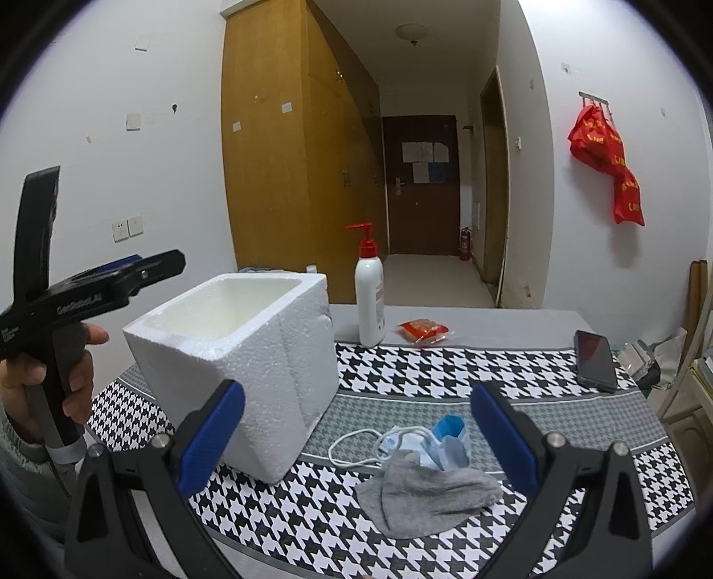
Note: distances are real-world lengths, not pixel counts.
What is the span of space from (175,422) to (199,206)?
4.729 feet

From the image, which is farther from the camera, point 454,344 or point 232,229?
point 232,229

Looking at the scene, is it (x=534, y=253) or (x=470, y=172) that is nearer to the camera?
(x=534, y=253)

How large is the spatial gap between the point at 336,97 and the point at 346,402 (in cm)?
211.5

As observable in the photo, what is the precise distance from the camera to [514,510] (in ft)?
0.547

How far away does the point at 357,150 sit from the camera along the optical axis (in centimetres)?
223.9

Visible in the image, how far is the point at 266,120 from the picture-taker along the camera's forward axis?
49.62 inches

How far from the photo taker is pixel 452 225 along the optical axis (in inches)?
142.18

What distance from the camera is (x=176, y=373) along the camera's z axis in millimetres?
186

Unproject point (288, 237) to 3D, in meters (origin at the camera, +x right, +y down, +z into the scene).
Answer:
(-0.398, -0.388, 1.537)

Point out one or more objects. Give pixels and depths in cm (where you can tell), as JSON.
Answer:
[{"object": "black phone", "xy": [596, 360]}, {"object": "red plastic snack packet", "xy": [422, 332], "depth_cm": 44.5}, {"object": "black-and-white houndstooth cloth", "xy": [401, 365], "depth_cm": 40.5}]

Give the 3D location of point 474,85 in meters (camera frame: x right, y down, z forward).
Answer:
(1.319, -2.448, 2.122)

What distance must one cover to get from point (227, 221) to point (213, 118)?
707 millimetres

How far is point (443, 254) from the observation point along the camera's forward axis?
3825mm

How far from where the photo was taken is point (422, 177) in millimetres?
3439

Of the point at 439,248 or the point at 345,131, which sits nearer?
the point at 345,131

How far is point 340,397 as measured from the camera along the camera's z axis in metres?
0.350

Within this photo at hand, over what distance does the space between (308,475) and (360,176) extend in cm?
256.0
